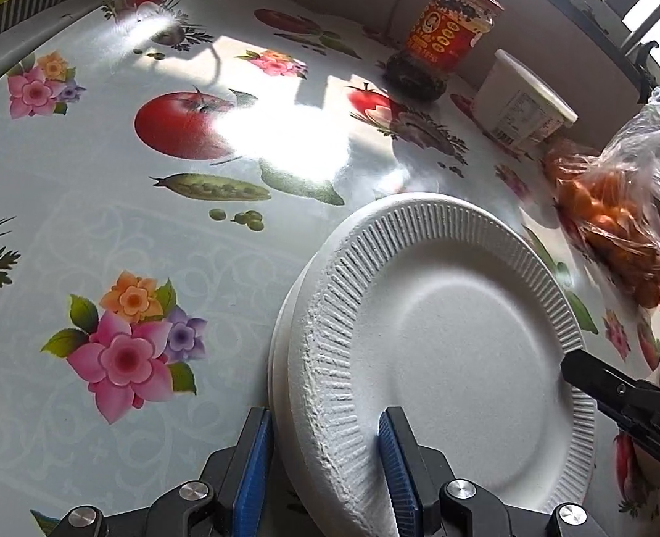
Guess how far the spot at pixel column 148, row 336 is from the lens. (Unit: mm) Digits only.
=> 125
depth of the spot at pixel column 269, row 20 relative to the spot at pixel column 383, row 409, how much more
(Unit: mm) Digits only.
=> 221
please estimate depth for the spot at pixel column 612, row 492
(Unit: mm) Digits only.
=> 176
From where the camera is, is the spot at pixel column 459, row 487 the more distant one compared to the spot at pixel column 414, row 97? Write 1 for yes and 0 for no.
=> 0
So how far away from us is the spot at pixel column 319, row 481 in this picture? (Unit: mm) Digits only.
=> 96
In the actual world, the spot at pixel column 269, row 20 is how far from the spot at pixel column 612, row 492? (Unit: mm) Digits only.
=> 526
